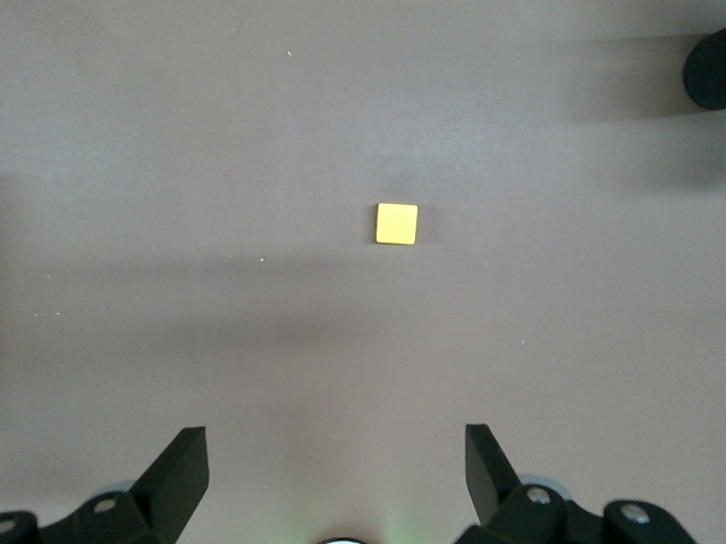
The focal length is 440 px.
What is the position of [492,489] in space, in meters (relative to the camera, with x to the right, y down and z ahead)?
(0.034, 0.058, 0.117)

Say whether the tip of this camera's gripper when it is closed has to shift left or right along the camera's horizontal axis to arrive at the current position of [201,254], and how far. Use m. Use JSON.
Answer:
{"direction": "left", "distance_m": 0.221}

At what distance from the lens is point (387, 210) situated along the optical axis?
560 mm

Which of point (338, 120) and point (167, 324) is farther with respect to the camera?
point (167, 324)

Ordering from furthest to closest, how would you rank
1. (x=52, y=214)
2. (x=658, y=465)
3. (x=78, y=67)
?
(x=658, y=465) → (x=52, y=214) → (x=78, y=67)

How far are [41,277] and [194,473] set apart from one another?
0.64 m

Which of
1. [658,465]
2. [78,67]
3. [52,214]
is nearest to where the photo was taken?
[78,67]

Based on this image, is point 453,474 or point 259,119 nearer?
point 259,119

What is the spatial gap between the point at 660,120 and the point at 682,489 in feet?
1.81

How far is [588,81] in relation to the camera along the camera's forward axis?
0.56 metres

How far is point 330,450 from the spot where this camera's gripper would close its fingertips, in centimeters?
55.0

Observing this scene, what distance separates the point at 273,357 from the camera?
2.110 ft

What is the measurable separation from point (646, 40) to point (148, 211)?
69.2 centimetres

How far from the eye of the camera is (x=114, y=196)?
1.980 ft

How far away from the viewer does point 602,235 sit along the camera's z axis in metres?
0.60

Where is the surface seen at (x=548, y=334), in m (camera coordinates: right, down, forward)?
(0.262, 0.088, 0.627)

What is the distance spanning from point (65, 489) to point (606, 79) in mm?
997

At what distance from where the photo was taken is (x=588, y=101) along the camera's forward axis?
1.858 ft

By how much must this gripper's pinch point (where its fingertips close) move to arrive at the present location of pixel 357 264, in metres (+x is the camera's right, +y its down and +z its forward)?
(0.000, -0.073, 0.451)

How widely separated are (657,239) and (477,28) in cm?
37.3

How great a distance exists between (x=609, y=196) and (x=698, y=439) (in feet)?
1.30

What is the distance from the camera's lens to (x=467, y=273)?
0.61 metres

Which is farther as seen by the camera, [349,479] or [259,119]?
[349,479]

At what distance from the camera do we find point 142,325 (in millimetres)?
638

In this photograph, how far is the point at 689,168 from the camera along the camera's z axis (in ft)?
1.90

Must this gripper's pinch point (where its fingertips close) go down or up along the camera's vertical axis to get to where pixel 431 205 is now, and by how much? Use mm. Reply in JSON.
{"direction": "up", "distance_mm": 152}

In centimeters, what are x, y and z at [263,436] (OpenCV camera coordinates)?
(-15.6, 24.9, 66.8)
